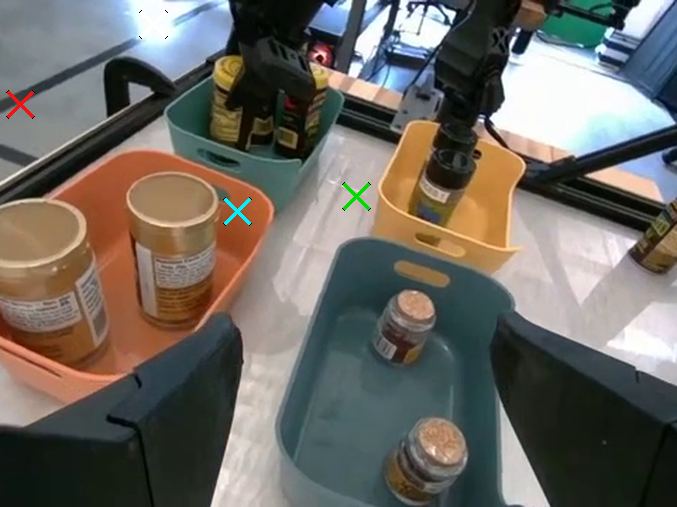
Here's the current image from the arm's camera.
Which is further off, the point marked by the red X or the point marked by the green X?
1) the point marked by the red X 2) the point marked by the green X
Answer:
1
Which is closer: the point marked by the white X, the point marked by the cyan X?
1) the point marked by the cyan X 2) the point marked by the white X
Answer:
1
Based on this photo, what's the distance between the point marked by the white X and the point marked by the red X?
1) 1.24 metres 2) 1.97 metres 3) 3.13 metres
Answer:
1
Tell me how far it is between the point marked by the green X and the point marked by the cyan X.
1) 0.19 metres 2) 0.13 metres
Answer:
1
